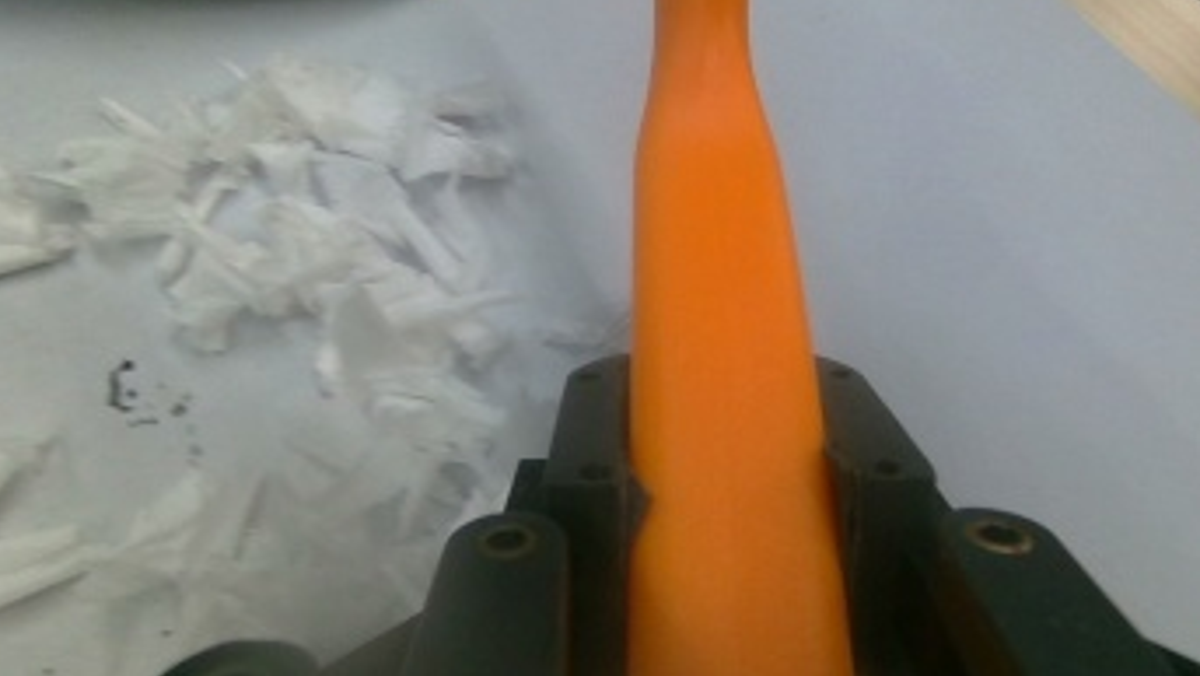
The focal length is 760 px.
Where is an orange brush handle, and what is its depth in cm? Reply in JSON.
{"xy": [739, 632], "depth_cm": 7.2}
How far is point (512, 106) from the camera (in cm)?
20.8
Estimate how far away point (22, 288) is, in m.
0.163
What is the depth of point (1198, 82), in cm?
28.2
